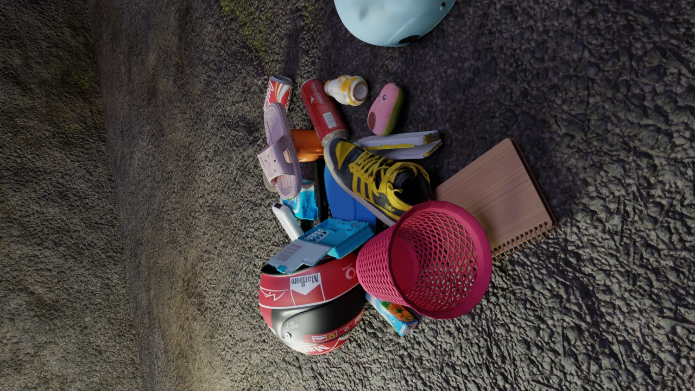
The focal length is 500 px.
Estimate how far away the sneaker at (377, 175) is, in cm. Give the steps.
Opposite edges: (331, 136), (415, 205)
Real size across the line of sight ≈ 20.4 cm
Apparent size = √((415 − 331)² + (205 − 136)²) = 109 px
Distance from the camera = focal length × real size / apparent size = 500 × 20.4 / 109 = 93.6 cm
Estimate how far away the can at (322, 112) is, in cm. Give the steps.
Opposite edges: (308, 79), (334, 136)
Real size across the line of sight ≈ 14.5 cm
Apparent size = √((334 − 308)² + (136 − 79)²) = 63 px
Distance from the camera = focal length × real size / apparent size = 500 × 14.5 / 63 = 115.1 cm
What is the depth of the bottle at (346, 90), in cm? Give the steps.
Opposite edges: (324, 90), (368, 90)
Real size across the line of sight ≈ 9.6 cm
Apparent size = 368 − 324 = 44 px
Distance from the camera = focal length × real size / apparent size = 500 × 9.6 / 44 = 109.1 cm
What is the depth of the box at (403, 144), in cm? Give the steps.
Opposite edges: (355, 143), (440, 135)
Real size across the line of sight ≈ 16.9 cm
Apparent size = √((440 − 355)² + (143 − 135)²) = 85 px
Distance from the camera = focal length × real size / apparent size = 500 × 16.9 / 85 = 99.4 cm
